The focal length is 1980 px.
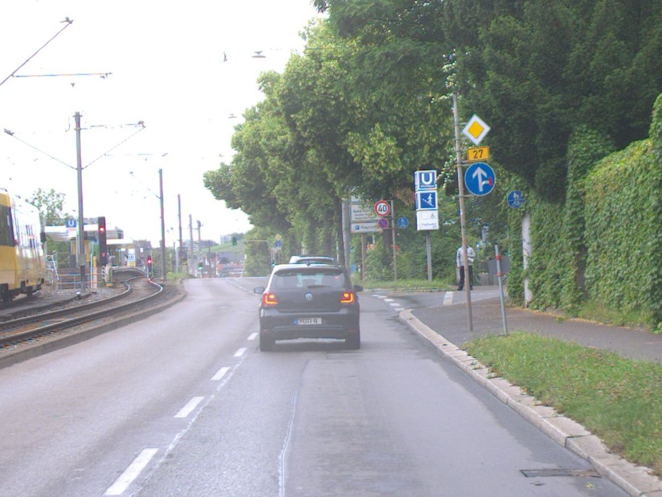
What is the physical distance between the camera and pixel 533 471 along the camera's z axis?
1407 centimetres

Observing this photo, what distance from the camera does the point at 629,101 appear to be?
37857 mm

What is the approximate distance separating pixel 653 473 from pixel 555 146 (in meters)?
25.6

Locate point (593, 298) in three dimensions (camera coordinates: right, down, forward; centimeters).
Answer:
(503, 96, 3782)

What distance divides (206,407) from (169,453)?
493cm

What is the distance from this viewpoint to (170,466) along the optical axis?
14.8 metres

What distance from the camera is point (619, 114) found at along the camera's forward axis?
38.0 m

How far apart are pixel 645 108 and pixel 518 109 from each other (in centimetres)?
245

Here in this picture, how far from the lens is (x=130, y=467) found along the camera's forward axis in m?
14.7

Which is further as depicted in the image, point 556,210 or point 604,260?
point 556,210

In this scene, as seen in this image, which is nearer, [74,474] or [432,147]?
[74,474]

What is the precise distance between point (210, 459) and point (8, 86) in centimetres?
3482

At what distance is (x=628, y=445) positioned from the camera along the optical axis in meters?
14.4

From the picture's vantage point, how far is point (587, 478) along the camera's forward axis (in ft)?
44.8

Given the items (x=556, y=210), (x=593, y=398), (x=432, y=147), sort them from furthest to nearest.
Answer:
1. (x=432, y=147)
2. (x=556, y=210)
3. (x=593, y=398)

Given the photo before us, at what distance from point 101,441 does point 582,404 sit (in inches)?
166

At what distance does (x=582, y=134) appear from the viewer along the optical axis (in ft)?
125

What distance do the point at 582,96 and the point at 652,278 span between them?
7.80 meters

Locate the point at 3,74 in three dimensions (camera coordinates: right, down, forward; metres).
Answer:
(-8.10, -4.28, 49.00)

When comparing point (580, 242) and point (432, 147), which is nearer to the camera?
point (580, 242)

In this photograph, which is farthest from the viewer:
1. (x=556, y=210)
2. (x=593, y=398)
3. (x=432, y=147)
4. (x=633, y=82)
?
(x=432, y=147)

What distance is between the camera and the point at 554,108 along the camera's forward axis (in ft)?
125

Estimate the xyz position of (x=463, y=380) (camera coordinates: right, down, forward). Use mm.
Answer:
(1667, 1653, 24868)
